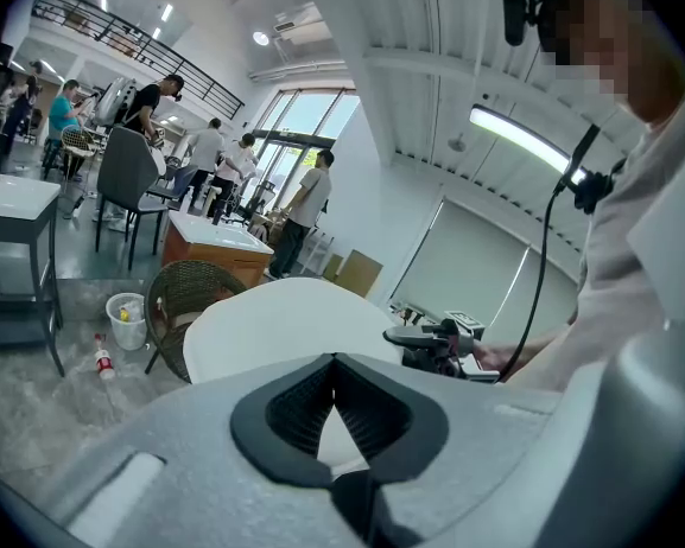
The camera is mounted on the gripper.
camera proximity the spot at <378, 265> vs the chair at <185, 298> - the chair at <185, 298>
